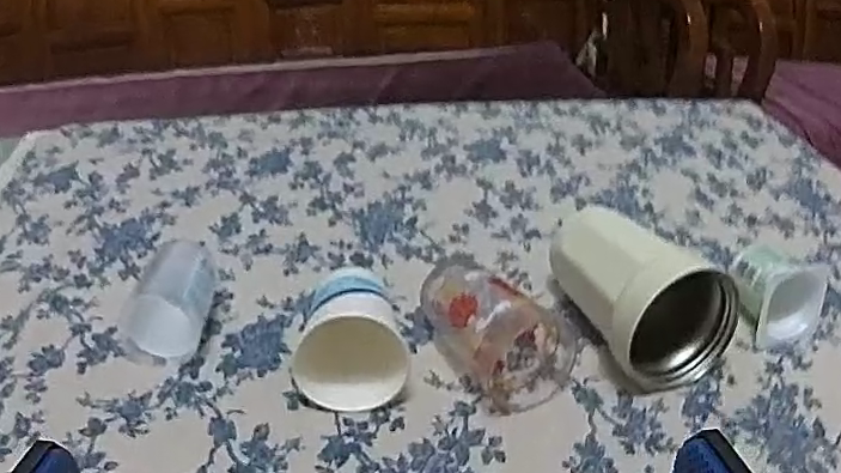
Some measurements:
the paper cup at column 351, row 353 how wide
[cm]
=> 6.8 cm or so.
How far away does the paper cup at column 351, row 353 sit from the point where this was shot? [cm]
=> Around 44.0 cm.
